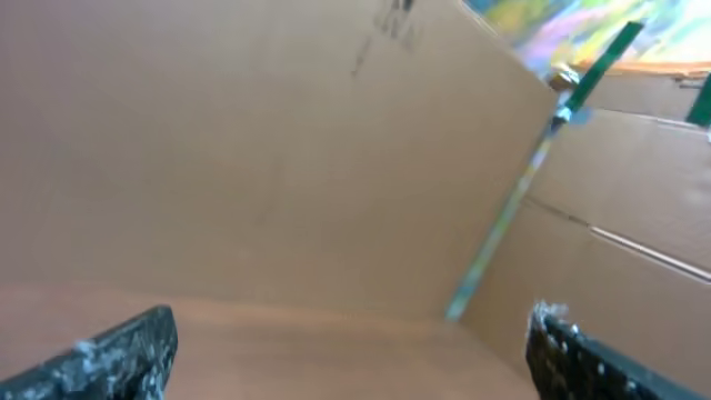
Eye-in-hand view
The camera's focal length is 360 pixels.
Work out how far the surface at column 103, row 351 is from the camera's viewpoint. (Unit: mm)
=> 69
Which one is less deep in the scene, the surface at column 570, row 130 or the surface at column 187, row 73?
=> surface at column 187, row 73
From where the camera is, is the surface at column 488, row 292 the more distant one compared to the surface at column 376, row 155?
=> Yes
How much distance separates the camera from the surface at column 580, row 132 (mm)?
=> 1035
